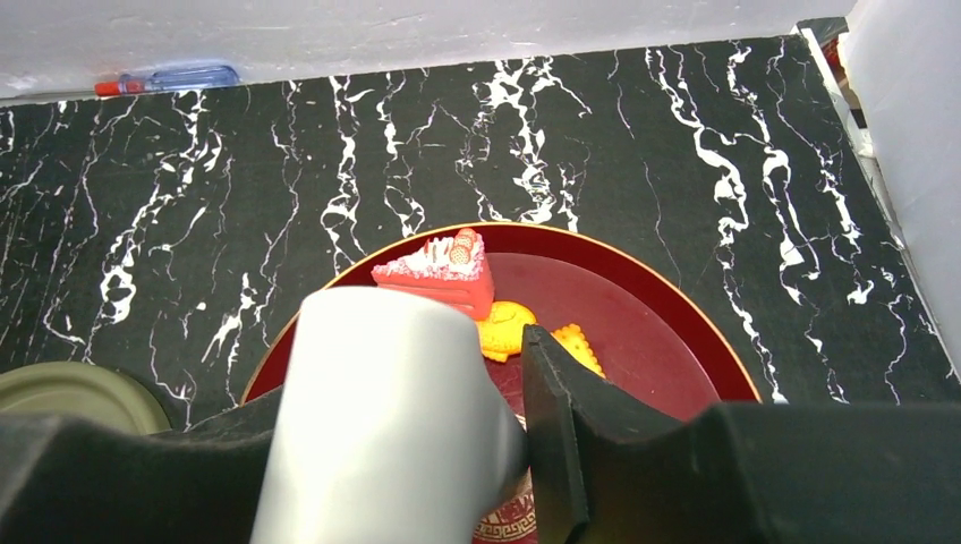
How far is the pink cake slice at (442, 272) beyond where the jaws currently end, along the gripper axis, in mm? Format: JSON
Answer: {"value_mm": 103}
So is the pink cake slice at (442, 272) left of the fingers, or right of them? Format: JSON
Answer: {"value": "left"}
